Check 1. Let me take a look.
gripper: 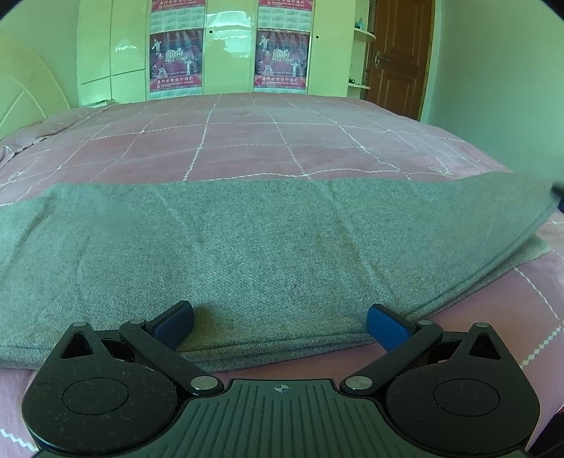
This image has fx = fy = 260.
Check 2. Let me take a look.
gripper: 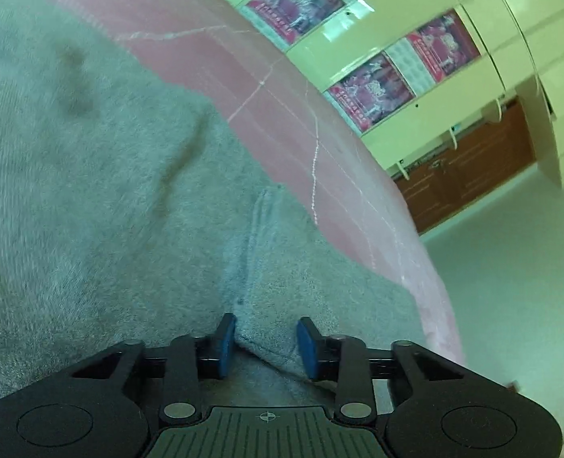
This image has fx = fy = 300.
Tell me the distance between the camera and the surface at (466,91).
164.4 cm
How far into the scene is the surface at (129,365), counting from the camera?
7.1 cm
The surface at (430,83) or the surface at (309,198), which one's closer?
the surface at (309,198)
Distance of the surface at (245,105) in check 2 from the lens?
34.1 cm
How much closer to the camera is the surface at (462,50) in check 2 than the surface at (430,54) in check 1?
52.0 cm
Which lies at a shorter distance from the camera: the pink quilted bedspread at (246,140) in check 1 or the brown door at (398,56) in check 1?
the pink quilted bedspread
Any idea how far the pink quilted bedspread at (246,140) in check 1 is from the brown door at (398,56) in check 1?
261.2 cm
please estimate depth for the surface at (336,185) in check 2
45.3 cm
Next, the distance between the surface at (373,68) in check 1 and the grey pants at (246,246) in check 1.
266.3 cm
